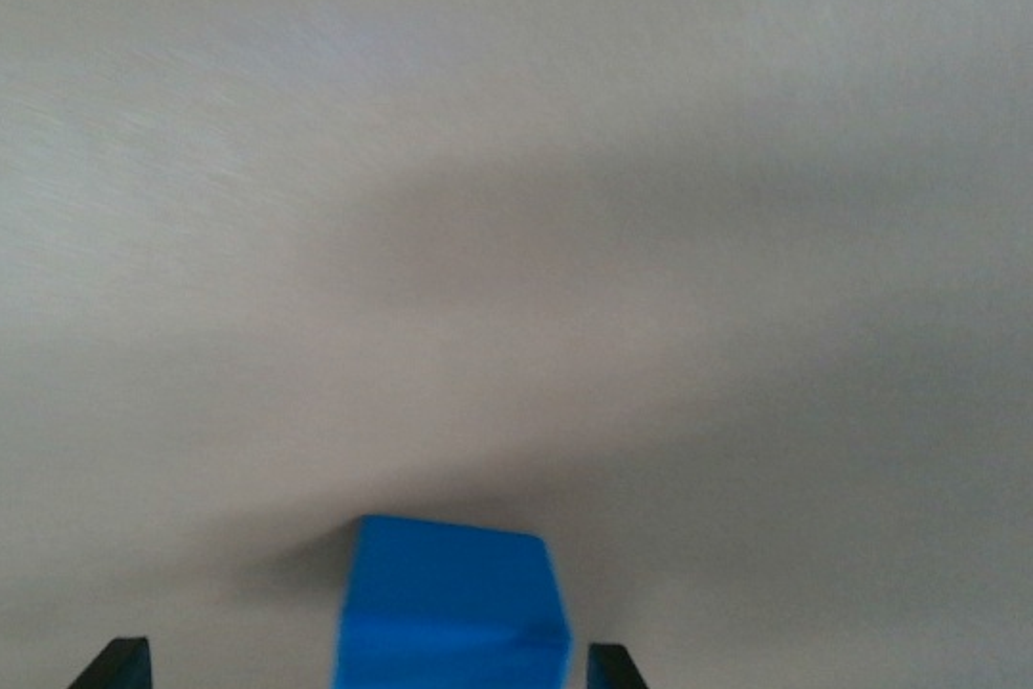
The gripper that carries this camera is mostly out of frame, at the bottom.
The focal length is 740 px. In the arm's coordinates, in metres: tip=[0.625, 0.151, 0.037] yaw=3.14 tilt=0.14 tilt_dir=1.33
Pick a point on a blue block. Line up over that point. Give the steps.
Blue block: pixel (446, 668)
Spot straight below the gripper: (376, 661)
Error right in the picture ≈ 0.015 m
Error up in the picture ≈ 0.002 m
Picture right, in the arm's axes = (cos(yaw), sin(yaw)) = (cos(3.14), sin(3.14)) = (-1.000, 0.002)
Picture up, in the arm's axes = (-sin(yaw), cos(yaw)) = (-0.002, -1.000)
Move = error right × picture right + error up × picture up = 0.015 × (-1.000, 0.002) + 0.002 × (-0.002, -1.000) = (-0.015, -0.002) m
Target = tip + move = (0.625, 0.151) + (-0.015, -0.002) = (0.610, 0.149) m
Distance to move = √((-0.015)² + (-0.002)²) = 0.015 m
Lined up before moving (within 0.02 m)? 0.015 < 0.02, so yes
